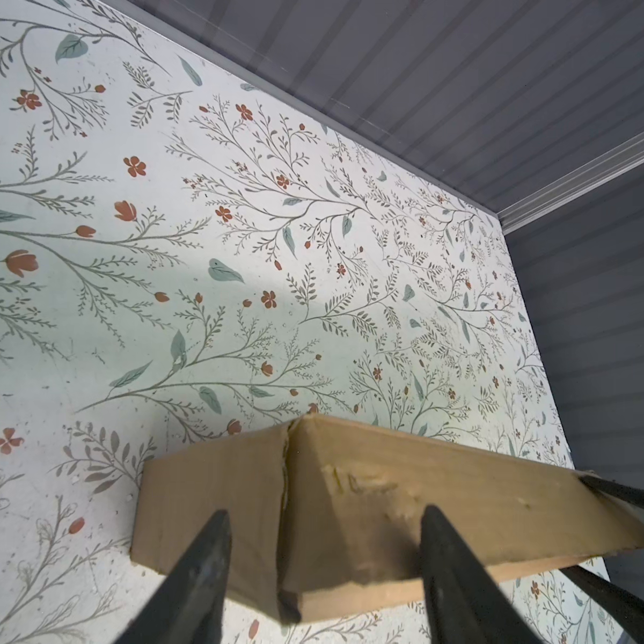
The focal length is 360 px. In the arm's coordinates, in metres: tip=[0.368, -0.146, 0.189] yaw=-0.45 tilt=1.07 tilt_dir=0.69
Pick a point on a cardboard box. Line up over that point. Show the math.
Cardboard box: pixel (325, 486)
Where the gripper would land: (321, 531)
Offset right in the image ≈ -0.001 m
Offset up in the image ≈ 0.011 m
Image right, in the arm's axes = (cos(yaw), sin(yaw)) = (cos(-0.45), sin(-0.45)) = (0.900, -0.435)
Image up, in the arm's axes = (-sin(yaw), cos(yaw)) = (0.435, 0.900)
Move = offset right × image right + offset up × image up = -0.001 × (0.900, -0.435) + 0.011 × (0.435, 0.900) = (0.004, 0.010) m
Goal = tip + move = (0.368, -0.146) + (0.004, 0.010) = (0.372, -0.136) m
Length of the move = √(0.004² + 0.010²) = 0.011 m
Lined up before moving (within 0.02 m)? 0.011 < 0.02, so yes
